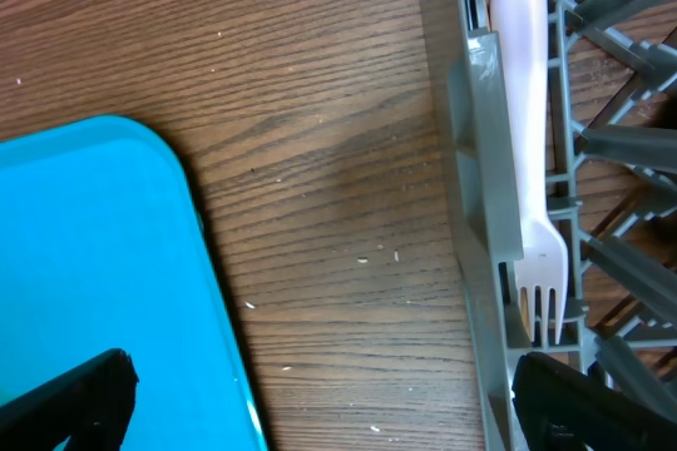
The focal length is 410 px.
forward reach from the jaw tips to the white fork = 0.112 m
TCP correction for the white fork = right: 0.082 m, up: 0.075 m
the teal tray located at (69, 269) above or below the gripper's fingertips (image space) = above
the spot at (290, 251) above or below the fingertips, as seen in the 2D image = above
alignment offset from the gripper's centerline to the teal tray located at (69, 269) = left: 0.183 m, down: 0.078 m
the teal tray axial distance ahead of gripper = 0.175 m
